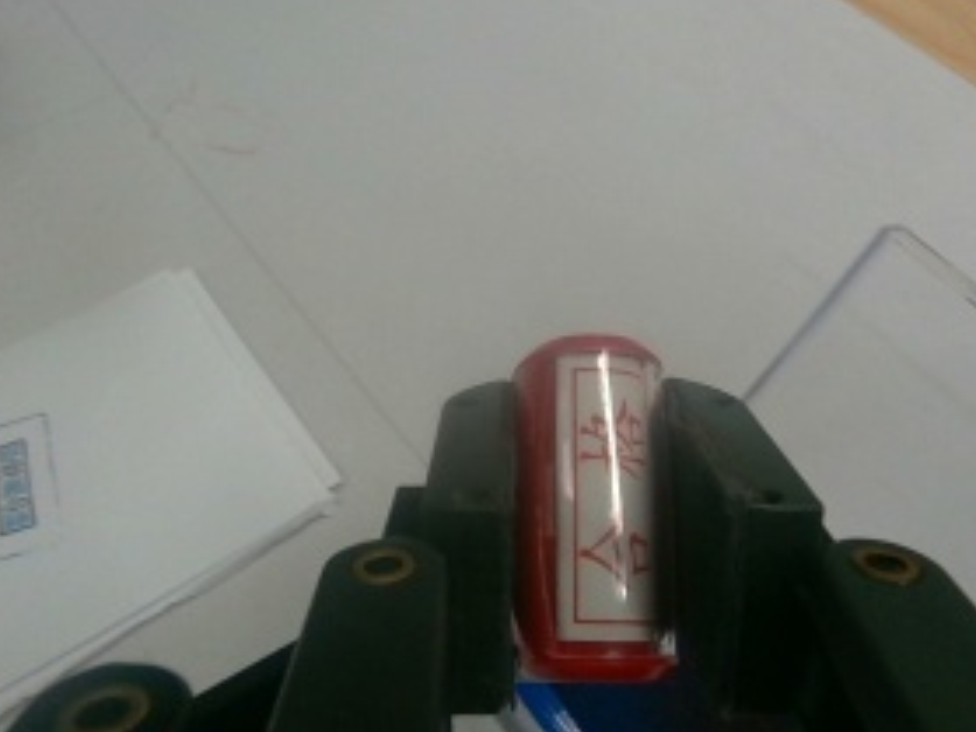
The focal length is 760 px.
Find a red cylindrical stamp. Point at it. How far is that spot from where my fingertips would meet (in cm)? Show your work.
Where the fingertips would meet: pixel (580, 446), depth ≈ 11.2 cm
Red cylindrical stamp: pixel (585, 380), depth ≈ 9.4 cm
Ahead = object depth - fingertip depth = 9.4 - 11.2 = -1.8 cm
Right of the fingertips ≈ -0.1 cm
Down from the fingertips ≈ -0.9 cm
Distance = sqrt(ahead^2 + right^2 + down^2) = sqrt((-1.8)^2 + (-0.1)^2 + (-0.9)^2) = 2.0 cm
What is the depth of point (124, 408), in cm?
23.5
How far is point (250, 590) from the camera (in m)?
0.211
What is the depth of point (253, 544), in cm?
21.6
